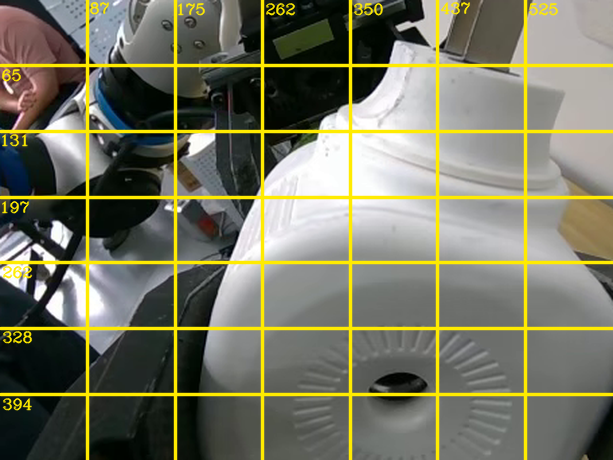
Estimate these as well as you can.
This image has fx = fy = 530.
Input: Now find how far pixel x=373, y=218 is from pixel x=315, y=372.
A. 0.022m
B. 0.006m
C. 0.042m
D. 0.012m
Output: A. 0.022m
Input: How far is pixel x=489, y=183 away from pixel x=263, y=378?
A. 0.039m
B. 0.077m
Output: A. 0.039m
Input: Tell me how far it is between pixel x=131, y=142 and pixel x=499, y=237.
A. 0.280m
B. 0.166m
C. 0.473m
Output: A. 0.280m
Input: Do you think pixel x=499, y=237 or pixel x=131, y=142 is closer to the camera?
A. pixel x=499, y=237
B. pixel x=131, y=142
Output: A. pixel x=499, y=237
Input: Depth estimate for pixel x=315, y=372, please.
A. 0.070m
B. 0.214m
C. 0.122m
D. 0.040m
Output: A. 0.070m
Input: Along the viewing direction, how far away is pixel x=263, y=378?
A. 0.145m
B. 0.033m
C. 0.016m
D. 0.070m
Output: D. 0.070m
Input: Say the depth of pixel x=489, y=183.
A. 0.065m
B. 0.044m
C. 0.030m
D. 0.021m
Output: A. 0.065m
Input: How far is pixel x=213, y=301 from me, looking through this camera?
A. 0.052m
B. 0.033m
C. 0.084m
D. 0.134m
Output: C. 0.084m
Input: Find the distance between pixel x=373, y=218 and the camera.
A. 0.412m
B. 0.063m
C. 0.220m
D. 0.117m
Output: B. 0.063m
